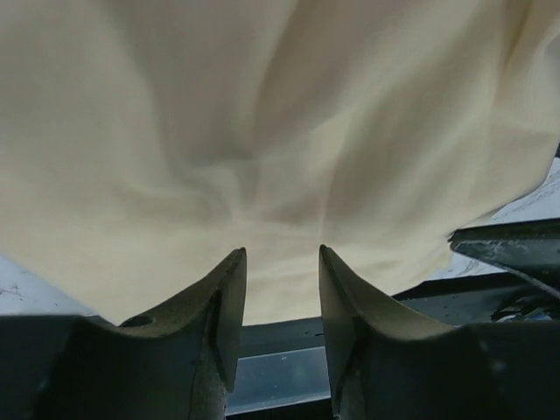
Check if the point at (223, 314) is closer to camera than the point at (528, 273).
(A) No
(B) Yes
B
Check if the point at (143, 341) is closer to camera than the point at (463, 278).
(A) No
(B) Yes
B
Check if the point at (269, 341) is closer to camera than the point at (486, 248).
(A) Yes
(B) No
B
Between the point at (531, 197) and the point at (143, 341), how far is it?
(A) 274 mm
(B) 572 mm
A
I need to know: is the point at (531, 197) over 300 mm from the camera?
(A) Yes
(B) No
B
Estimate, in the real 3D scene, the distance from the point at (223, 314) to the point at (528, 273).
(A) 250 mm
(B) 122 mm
B
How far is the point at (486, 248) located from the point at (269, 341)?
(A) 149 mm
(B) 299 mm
B
